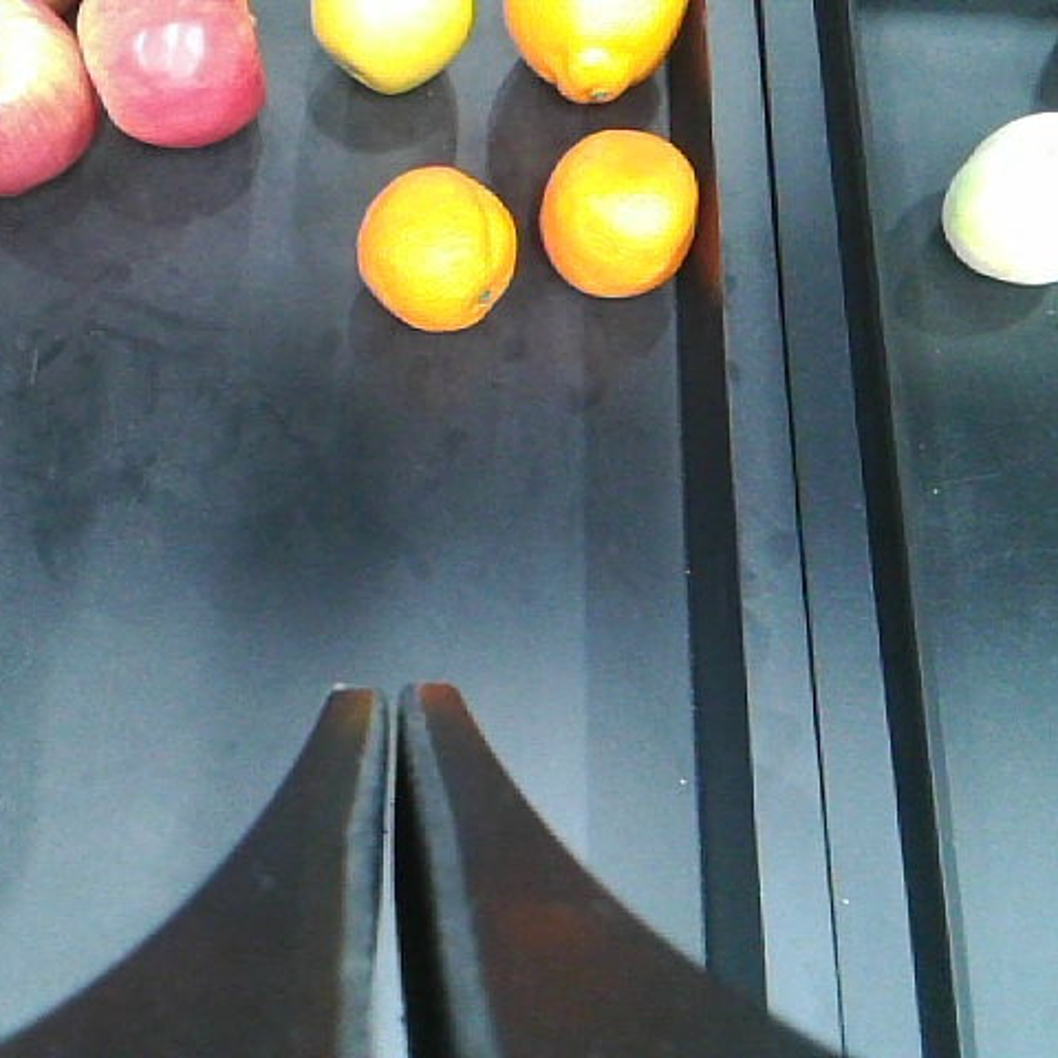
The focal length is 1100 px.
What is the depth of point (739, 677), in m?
0.429
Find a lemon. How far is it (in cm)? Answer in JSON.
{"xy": [393, 45], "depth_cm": 54.6}
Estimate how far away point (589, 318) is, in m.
0.547
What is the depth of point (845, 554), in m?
0.436
